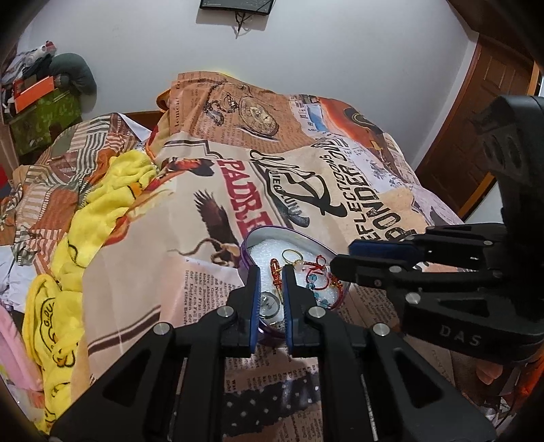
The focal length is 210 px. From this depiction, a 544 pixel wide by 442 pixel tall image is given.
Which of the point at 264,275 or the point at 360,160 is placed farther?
the point at 360,160

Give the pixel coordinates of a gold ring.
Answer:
[289,254]

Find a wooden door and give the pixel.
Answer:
(462, 133)

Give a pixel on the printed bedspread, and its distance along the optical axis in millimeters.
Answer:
(340,176), 319 millimeters

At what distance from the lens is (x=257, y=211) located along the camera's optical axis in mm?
233

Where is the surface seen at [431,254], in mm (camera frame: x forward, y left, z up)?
(114, -111, -25)

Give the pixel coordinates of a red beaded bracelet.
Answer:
(323, 278)

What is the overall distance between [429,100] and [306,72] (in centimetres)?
130.1

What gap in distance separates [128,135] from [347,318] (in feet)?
2.865

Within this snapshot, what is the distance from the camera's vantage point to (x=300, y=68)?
1111 mm

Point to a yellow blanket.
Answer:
(88, 217)

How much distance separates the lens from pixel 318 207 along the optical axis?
252 millimetres

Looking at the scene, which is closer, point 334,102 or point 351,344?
point 351,344

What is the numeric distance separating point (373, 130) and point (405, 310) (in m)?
0.748

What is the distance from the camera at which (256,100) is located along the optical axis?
54.8 cm

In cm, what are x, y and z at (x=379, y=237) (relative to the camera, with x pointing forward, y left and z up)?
(24.0, -13.5, -2.3)

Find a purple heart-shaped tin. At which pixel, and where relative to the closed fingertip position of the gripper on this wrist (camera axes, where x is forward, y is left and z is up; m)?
(251, 238), offset (0.047, 0.018, 0.019)

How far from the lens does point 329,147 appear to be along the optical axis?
1.312ft

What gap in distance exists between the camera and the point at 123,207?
24.6cm

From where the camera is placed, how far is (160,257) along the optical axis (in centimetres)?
15.9

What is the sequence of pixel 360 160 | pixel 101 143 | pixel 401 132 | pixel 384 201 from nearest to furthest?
pixel 384 201
pixel 360 160
pixel 101 143
pixel 401 132

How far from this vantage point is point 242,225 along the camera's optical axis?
0.222 m

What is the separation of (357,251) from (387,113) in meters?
1.855
